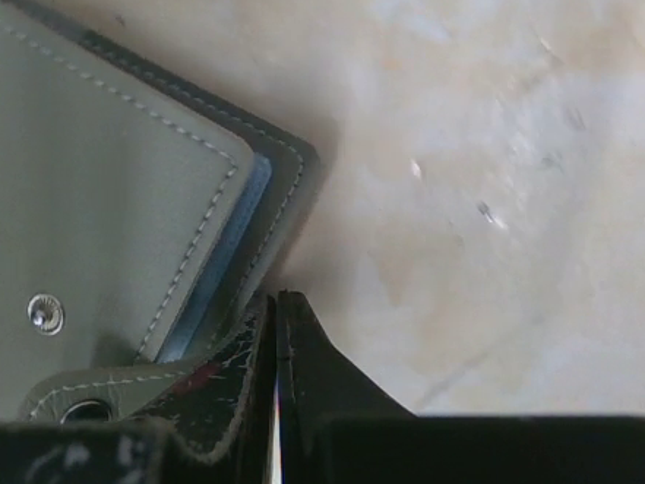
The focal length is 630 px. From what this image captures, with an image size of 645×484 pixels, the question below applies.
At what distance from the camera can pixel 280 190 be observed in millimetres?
127

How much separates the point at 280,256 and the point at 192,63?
0.048 m

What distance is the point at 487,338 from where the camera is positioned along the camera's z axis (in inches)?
6.06

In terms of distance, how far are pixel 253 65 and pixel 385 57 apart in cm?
2.8

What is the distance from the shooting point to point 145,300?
121mm

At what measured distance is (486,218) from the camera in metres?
0.145

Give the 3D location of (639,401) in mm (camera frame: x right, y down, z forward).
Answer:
(77, 39, 158)

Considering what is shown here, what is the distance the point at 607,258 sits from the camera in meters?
0.147

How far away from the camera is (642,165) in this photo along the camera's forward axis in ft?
0.459

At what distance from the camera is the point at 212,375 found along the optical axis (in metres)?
0.094

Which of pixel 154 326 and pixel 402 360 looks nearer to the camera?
pixel 154 326

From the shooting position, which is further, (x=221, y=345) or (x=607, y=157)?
(x=607, y=157)

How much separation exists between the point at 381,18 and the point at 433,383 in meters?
0.087

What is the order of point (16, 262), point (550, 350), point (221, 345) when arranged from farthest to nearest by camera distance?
point (550, 350) > point (16, 262) > point (221, 345)

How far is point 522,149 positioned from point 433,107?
22mm

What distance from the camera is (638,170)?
14.0cm

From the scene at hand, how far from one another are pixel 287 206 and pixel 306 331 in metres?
0.027

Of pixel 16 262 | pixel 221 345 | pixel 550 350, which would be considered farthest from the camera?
pixel 550 350

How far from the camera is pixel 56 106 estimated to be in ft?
0.390

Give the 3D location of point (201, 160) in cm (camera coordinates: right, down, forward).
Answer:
(-2.2, -1.5, 11.3)

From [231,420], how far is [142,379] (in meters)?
0.047

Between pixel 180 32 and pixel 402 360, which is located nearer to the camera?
pixel 180 32

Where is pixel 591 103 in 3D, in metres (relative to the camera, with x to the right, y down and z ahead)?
(0.057, -0.030, 0.136)
